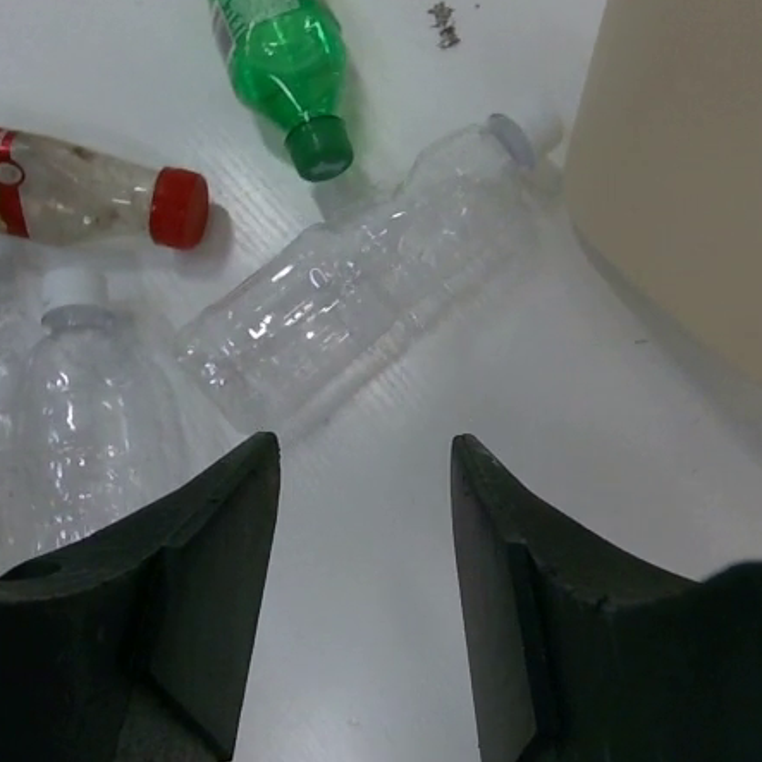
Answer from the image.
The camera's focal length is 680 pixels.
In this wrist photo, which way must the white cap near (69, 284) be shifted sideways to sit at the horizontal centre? right
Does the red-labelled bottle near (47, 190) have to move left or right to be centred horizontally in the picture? right
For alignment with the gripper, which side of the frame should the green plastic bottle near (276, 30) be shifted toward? right
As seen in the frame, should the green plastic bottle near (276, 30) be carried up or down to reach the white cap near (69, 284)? down
